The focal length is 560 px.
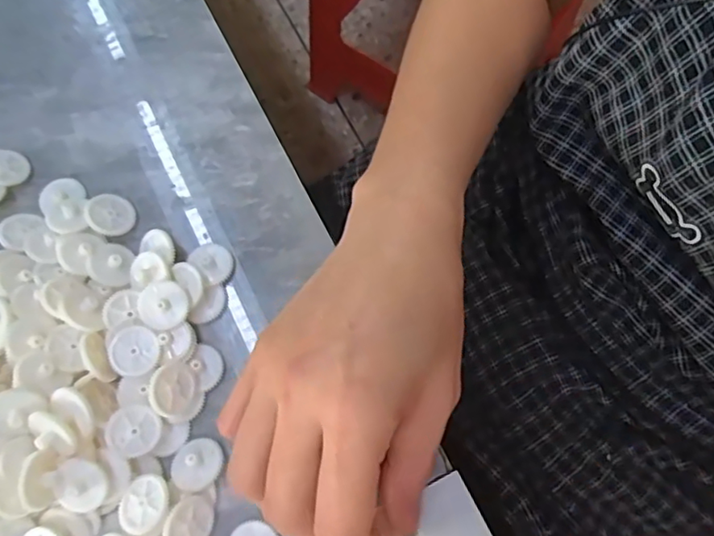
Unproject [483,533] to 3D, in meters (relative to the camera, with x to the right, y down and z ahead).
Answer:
(0.050, 0.106, 0.228)

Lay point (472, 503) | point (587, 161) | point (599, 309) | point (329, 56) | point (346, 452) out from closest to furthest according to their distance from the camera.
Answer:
point (346, 452)
point (472, 503)
point (587, 161)
point (599, 309)
point (329, 56)

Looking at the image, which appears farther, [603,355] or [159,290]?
[603,355]

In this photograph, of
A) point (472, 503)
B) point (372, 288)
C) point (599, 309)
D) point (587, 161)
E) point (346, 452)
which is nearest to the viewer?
point (346, 452)

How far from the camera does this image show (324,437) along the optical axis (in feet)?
0.60

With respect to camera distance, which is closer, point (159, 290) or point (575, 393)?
point (159, 290)

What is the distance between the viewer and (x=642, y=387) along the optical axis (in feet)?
1.10

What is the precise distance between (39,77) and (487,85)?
234mm

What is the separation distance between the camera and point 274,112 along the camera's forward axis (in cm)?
111.1

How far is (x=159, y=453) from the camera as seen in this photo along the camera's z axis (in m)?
0.24

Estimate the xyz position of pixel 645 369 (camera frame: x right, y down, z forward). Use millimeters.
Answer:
(168, 59, 330)

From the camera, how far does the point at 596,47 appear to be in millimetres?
251

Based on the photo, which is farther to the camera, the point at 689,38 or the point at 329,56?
the point at 329,56

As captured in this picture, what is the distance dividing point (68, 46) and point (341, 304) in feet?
0.72

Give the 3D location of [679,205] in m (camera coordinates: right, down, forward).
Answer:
(0.135, -0.026, 0.236)

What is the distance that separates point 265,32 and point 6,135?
998 mm

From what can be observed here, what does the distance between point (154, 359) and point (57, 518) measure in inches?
2.87

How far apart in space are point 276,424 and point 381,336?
0.05 metres

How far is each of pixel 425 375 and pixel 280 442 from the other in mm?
56

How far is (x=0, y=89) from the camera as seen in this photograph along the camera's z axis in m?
0.29

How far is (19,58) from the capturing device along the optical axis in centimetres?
29.6

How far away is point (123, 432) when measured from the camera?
231 millimetres

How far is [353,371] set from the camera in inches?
7.25
